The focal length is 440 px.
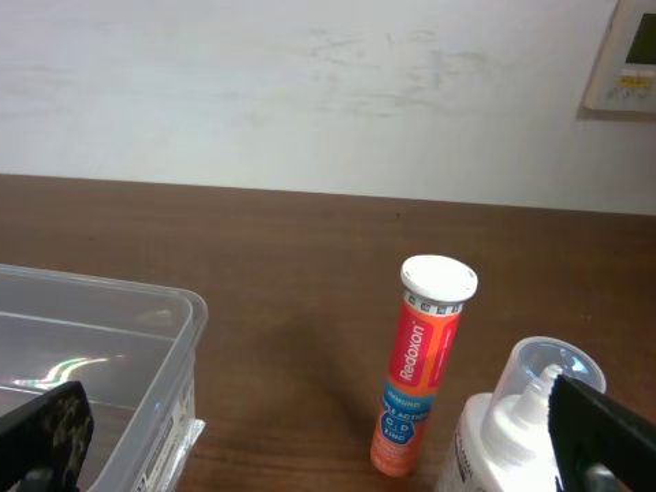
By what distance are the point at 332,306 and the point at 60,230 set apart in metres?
0.322

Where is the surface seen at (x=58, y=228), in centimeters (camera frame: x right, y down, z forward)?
(-30.5, -1.9, 48.2)

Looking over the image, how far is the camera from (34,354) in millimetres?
268

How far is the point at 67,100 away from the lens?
0.555 m

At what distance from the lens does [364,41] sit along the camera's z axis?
20.82 inches

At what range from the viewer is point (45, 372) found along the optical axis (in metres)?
0.275

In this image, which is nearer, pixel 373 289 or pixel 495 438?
pixel 495 438

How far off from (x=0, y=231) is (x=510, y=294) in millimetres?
547

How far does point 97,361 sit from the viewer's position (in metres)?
0.265

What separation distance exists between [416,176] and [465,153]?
2.74 inches

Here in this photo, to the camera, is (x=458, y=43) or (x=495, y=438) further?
(x=458, y=43)

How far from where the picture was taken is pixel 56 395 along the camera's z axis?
0.079m

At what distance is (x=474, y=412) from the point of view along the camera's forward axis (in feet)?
0.623

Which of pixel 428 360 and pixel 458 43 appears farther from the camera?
pixel 458 43

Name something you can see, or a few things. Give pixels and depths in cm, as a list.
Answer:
- orange tube [420, 366]: 21.6 cm
- white spray bottle [513, 424]: 16.5 cm

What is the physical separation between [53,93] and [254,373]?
1.560 feet

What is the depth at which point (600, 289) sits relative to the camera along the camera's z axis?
46.6 cm

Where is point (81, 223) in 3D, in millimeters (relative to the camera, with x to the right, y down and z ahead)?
(-287, -26, 499)
